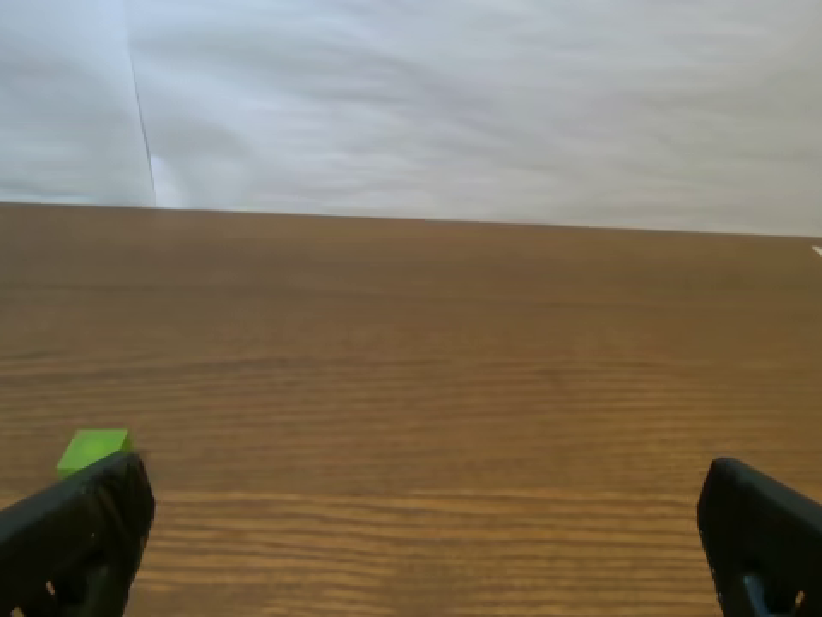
sideways move needed to align with the green cube (cm)? No need to be exact. Just the number. Use signs: + is left. 18
Is the green cube beyond where the jaws end up after a 30 centimeters advance along their pointing direction? No.
